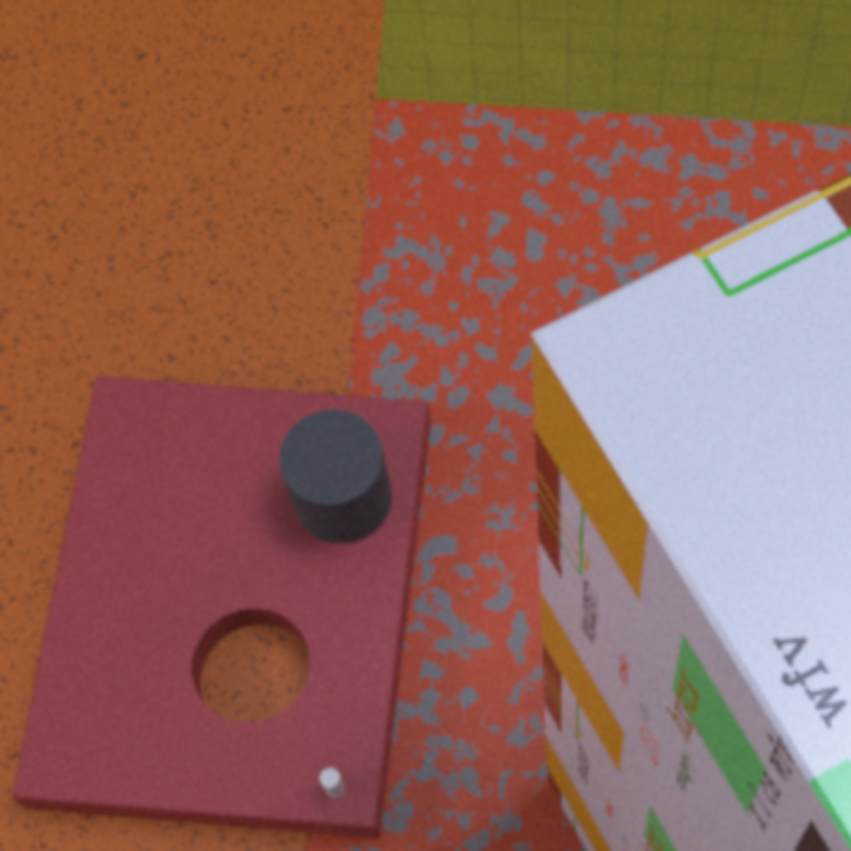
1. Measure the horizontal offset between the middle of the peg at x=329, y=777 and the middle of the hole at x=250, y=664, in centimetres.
Roughly 4.0 cm.
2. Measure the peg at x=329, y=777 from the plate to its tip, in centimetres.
Roughly 1.2 cm.
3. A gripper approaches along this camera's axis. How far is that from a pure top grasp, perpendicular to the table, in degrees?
Roughly 24°.
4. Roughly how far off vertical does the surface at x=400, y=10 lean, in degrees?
Roughly 0°.
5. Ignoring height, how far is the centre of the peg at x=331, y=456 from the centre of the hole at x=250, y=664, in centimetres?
Roughly 5.1 cm.
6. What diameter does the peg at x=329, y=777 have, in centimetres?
Roughly 0.5 cm.
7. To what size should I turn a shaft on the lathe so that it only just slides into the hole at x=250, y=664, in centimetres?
Roughly 3.1 cm.
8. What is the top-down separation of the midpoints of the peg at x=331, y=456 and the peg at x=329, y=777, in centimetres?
Roughly 7.8 cm.
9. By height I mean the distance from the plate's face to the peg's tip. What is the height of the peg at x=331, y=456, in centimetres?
Roughly 2.9 cm.
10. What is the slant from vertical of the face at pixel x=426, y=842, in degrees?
Roughly 90°.
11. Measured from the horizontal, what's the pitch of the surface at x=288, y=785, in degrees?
Roughly 0°.
